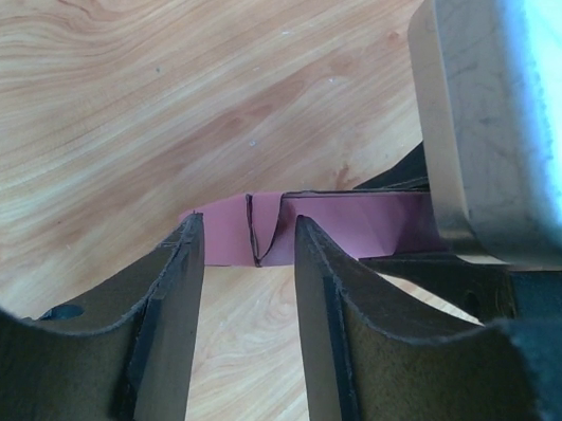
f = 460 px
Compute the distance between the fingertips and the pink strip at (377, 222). Close to 0.050 m.
